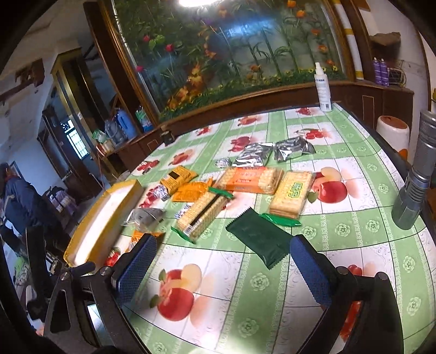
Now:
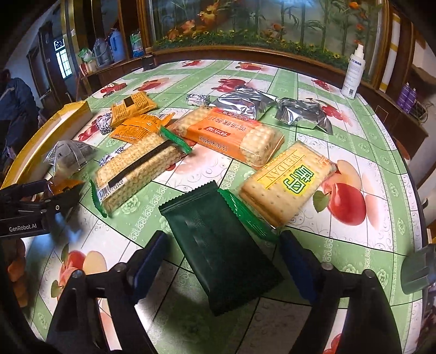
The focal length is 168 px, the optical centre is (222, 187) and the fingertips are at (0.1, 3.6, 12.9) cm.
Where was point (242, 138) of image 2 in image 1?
[258, 180]
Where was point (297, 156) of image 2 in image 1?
[290, 179]
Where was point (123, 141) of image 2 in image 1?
[184, 202]
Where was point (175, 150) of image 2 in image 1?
[223, 198]
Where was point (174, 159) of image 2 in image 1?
[224, 203]
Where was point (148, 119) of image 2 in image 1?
[197, 184]
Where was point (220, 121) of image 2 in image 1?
[243, 174]
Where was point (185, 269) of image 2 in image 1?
[247, 252]
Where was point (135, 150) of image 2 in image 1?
[199, 203]
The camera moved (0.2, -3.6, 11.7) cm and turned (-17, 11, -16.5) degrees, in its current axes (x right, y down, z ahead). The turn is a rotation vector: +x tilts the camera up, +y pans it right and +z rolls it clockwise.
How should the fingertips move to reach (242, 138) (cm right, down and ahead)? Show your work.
In image 1: (258, 180)
Lens distortion: small
Without the rotation = (258, 180) rotated by (17, -11, 16.5) degrees = (234, 136)
Parallax in x = 234 − 242 = -8 px, too small to triangulate
Depth ≈ 15.6 cm
Right of the camera ≈ 1.9 cm
Down from the camera ≈ -4.7 cm
Offset = (right, down, depth) − fingertips = (1.9, -4.7, 15.6) − (0.1, 3.6, 12.9) = (1.8, -8.3, 2.7) cm
Between the fingers? no
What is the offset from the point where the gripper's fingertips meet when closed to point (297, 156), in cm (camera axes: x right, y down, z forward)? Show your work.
In image 1: (290, 179)
Lens distortion: small
Without the rotation = (290, 179) rotated by (17, -11, 16.5) degrees = (264, 145)
Parallax in x = 264 − 297 = -33 px
Pixels from centre = 264 − 222 = 42 px
Depth = (focal length × move right − pixels from centre × move ahead) ÷ parallax = (168 × 0.2 − 42 × 11.7) ÷ (-33) = (33.6 − 491.4) ÷ (-33) = -457.8 ÷ (-33) = 13.9 cm
Right of the camera ≈ 6.7 cm
Down from the camera ≈ -2.7 cm
Offset = (right, down, depth) − fingertips = (6.7, -2.7, 13.9) − (0.1, 3.6, 12.9) = (6.6, -6.3, 1.0) cm
Between the fingers? no
